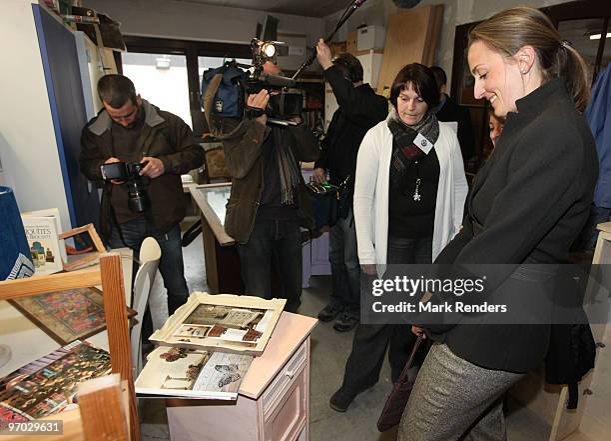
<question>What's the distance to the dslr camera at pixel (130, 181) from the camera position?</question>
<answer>Approximately 2.40 metres.</answer>
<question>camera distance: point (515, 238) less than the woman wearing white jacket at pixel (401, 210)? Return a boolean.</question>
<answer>true</answer>
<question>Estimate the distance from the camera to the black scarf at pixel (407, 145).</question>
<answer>That's 2.08 metres.</answer>
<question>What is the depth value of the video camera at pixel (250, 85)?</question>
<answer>It's 2.19 metres away.</answer>
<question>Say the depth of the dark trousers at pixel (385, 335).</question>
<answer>2.27 metres from the camera.</answer>
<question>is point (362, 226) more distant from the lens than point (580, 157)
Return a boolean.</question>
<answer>true</answer>
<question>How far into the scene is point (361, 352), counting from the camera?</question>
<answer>2.33 metres.</answer>
